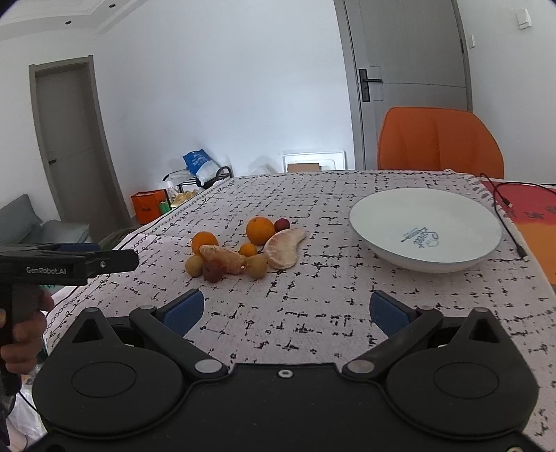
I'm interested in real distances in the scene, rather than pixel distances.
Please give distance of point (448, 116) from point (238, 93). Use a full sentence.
Taking depth into account, point (448, 116) and point (238, 93) are 153.3 cm apart.
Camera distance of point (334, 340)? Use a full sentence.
From where the picture was taken, point (334, 340) is about 20.2 cm away.
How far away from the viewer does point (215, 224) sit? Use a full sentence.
In this image, the depth of point (215, 224) is roughly 44.1 cm.
